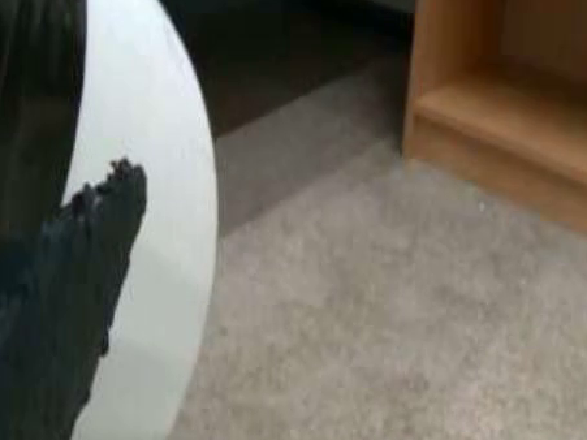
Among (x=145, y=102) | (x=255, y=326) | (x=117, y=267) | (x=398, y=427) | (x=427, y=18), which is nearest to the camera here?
(x=117, y=267)

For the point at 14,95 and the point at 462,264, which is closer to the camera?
the point at 14,95

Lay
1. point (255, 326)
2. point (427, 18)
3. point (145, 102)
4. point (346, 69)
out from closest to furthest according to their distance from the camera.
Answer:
point (145, 102), point (255, 326), point (427, 18), point (346, 69)

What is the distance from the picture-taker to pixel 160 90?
20.5 cm

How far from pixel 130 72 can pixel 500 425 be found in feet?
1.508

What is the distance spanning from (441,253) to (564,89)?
0.391 meters

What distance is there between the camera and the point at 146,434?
22.7cm

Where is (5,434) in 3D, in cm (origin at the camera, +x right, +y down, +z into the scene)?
(-3.4, 1.9, 7.9)

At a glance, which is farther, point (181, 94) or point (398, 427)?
point (398, 427)

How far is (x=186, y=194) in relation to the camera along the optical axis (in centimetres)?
22.1

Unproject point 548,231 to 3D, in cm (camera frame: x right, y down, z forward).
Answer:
(33.2, 1.1, 79.0)

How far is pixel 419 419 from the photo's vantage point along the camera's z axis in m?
0.550

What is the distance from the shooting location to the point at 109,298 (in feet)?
0.355

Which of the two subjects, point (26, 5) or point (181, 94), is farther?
point (181, 94)

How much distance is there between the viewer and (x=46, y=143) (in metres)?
0.138

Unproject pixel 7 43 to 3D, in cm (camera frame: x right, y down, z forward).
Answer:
(-5.3, -2.5, 12.4)

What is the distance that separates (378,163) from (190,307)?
2.271ft

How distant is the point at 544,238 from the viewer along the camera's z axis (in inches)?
30.46

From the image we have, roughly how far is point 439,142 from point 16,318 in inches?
33.52

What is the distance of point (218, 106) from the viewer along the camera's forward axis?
1027mm

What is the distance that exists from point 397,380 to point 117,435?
0.409m

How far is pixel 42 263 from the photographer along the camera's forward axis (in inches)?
3.47

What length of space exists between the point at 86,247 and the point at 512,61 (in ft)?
3.515
